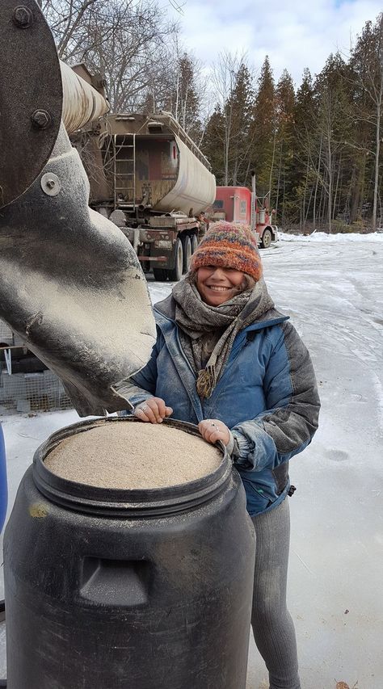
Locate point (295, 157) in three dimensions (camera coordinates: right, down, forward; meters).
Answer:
(7.79, -14.06, 42.81)

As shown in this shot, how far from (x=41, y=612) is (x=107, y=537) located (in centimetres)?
25

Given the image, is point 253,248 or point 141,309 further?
point 253,248

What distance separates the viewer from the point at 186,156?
464 inches

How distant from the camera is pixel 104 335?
136cm

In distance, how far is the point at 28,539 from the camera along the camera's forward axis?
1319 millimetres

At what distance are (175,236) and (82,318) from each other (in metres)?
9.98

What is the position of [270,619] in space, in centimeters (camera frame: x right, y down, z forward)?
(26, 91, 189)

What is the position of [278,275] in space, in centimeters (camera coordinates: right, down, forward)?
(208, -166, 1367)

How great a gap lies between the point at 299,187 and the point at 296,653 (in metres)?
42.6

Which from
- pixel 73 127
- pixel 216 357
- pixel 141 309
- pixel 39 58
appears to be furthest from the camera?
pixel 73 127

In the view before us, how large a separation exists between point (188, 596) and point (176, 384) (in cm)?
76

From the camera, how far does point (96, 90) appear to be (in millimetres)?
3801

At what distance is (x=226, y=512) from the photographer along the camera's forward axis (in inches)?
53.6

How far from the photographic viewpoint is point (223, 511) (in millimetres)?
1353

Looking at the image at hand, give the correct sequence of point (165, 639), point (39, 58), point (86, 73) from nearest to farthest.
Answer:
point (39, 58), point (165, 639), point (86, 73)

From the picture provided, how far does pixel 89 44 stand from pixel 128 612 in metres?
12.3

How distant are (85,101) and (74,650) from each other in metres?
2.66

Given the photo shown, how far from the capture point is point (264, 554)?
1.87 m

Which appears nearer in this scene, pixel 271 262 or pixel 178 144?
pixel 178 144

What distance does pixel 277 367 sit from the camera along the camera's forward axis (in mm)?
1855

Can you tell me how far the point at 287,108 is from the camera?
150 ft
